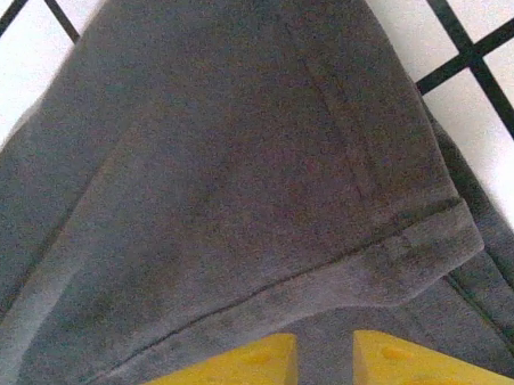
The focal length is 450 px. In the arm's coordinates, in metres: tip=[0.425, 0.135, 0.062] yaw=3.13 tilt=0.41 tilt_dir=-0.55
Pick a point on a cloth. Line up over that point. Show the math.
Cloth: at (226, 173)
Where the gripper would land: (367, 283)
Error right in the image ~ -0.044 m
Error up in the image ~ 0.027 m
Image right, in the arm's axes = (cos(yaw), sin(yaw)) = (cos(3.13), sin(3.13)) = (-1.000, 0.012)
Image up, in the arm's axes = (-sin(yaw), cos(yaw)) = (-0.012, -1.000)
Move = error right * image right + error up * image up = -0.044 * (-1.000, 0.012) + 0.027 * (-0.012, -1.000) = (0.044, -0.028) m
New position = tip + move = (0.425, 0.135) + (0.044, -0.028) = (0.469, 0.107) m
Length of the move = sqrt(0.044**2 + (-0.028)**2) = 0.052 m
Lined up to begin with (within 0.02 m)? 0.052 >= 0.02, so no
